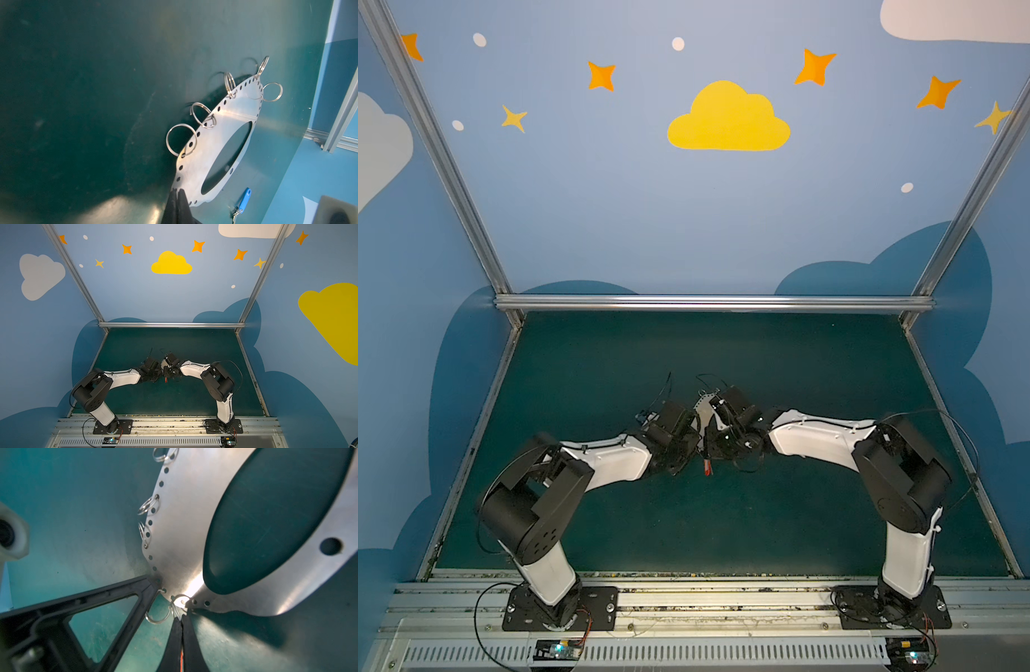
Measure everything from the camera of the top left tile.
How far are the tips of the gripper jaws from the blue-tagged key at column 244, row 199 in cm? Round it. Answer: 22
